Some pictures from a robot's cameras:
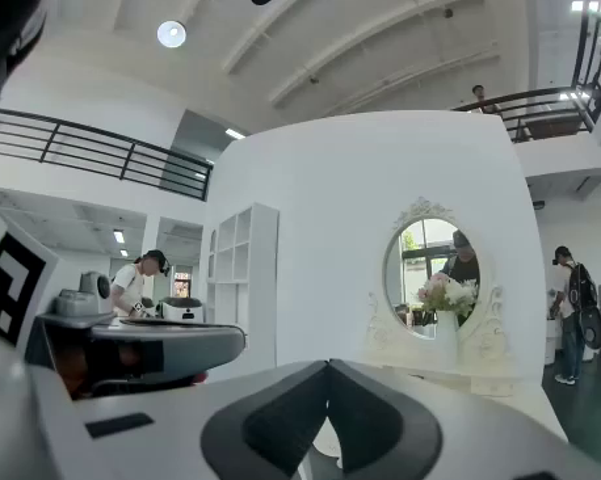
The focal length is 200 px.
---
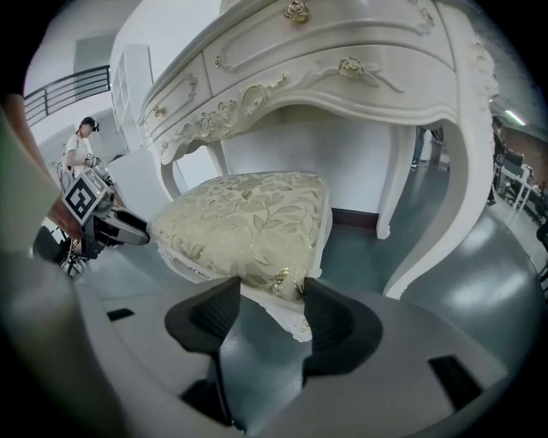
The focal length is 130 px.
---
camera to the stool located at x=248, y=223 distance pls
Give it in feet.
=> 0.4 feet
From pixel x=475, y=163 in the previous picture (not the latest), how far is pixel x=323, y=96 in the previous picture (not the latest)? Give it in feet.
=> 16.3 feet
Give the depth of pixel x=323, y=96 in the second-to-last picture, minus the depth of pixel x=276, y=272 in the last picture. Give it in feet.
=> 14.3 feet
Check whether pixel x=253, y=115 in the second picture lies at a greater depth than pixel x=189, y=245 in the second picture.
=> yes
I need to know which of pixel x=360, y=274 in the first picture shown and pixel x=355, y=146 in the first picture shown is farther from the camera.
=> pixel x=355, y=146 in the first picture shown
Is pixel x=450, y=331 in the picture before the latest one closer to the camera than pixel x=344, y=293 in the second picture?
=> no
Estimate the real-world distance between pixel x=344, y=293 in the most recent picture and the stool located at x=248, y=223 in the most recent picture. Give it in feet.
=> 0.3 feet
